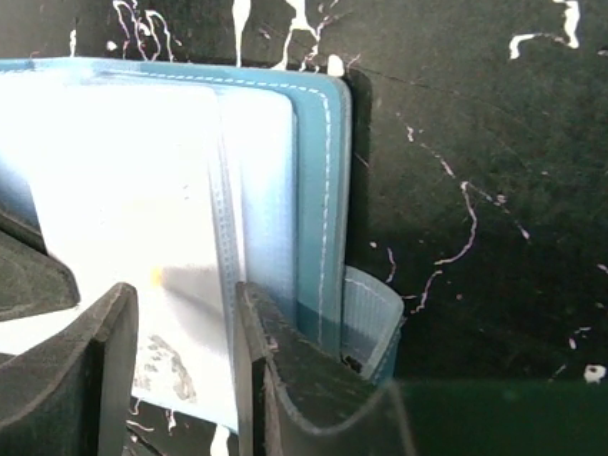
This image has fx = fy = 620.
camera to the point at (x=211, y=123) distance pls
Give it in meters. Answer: 0.133
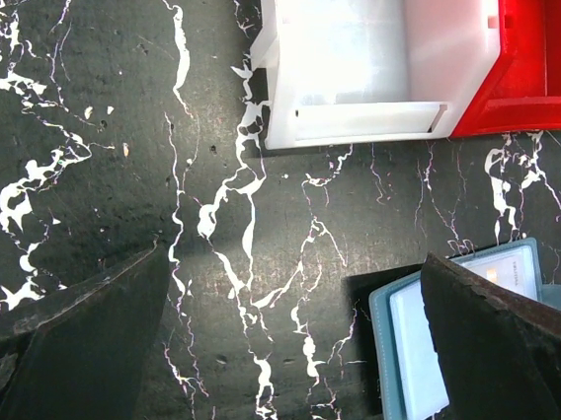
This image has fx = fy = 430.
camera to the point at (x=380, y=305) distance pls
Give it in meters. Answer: 0.274
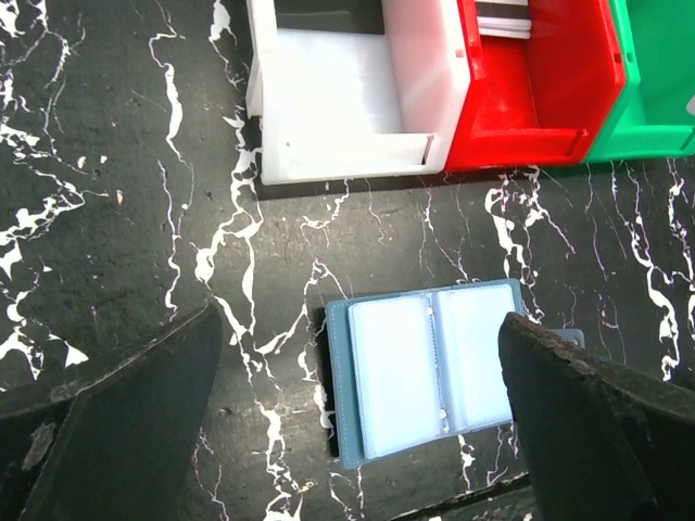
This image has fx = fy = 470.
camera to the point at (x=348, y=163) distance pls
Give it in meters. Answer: 0.290
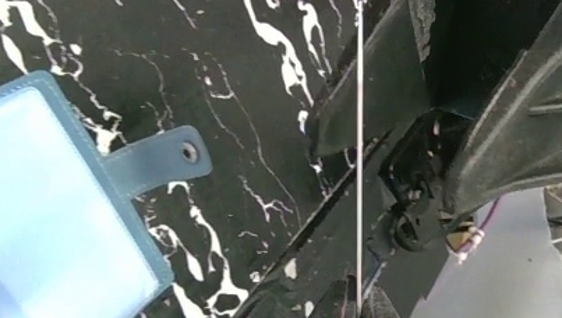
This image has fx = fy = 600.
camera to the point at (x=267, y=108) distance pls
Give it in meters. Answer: 0.358
